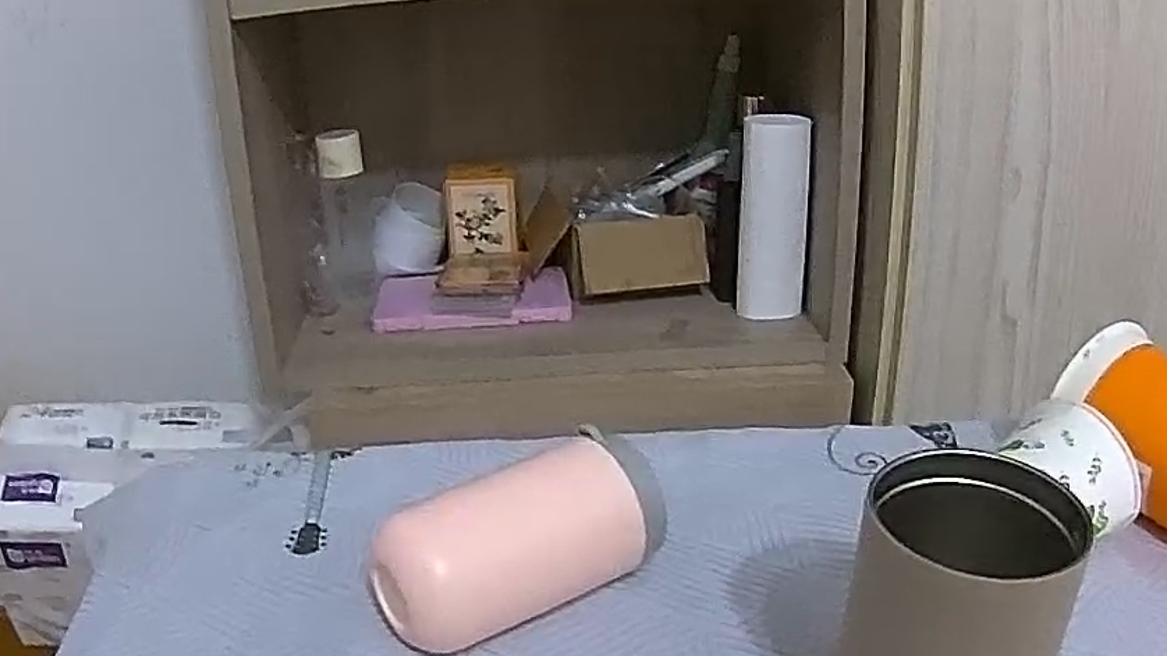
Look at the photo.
To help someone find the beige metal-lined cup at pixel <960, 603>, should I tell them to look right of the pink cup at pixel <511, 546> in the image?
yes
If motion from the beige metal-lined cup at pixel <960, 603>'s position to the pink cup at pixel <511, 546>'s position continued one more equal step, would it end up to the left or right of the pink cup at pixel <511, 546>?
left
